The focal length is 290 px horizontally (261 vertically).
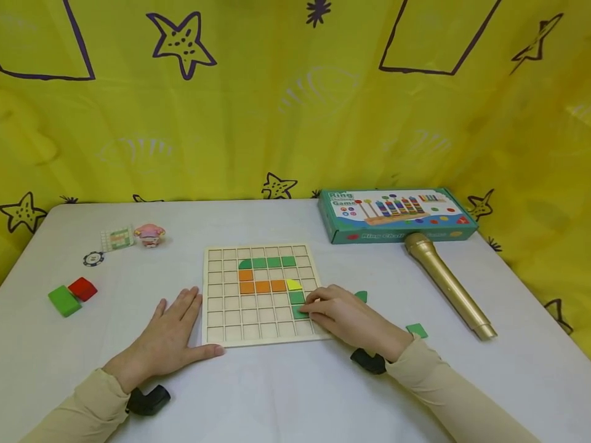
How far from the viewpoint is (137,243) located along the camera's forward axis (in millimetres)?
579

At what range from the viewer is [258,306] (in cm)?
51.3

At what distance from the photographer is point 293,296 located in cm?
53.7

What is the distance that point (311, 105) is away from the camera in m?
0.553

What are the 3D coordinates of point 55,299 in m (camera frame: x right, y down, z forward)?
(-0.416, 0.151, 0.451)

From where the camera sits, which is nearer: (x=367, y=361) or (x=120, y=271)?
(x=367, y=361)

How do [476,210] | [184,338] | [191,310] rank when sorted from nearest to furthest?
1. [184,338]
2. [191,310]
3. [476,210]

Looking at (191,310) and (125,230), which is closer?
(191,310)

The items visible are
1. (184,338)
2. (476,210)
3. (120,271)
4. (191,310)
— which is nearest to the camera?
(184,338)

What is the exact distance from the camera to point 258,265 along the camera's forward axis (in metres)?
0.577

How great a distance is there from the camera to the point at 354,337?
428 millimetres

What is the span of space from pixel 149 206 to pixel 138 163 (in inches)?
5.15

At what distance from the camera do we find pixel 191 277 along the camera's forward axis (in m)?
0.534

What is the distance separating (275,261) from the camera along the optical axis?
0.586 m

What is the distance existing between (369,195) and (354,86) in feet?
0.889

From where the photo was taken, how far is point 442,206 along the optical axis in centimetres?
70.9

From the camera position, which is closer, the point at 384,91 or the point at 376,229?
the point at 384,91

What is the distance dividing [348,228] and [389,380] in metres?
0.298

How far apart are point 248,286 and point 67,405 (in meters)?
0.312

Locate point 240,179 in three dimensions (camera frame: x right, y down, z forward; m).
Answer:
(-0.132, -0.111, 0.674)

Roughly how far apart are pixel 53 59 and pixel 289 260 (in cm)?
54.3

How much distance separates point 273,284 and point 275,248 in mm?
94

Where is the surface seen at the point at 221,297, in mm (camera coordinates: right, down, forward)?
(-136, 154, 515)
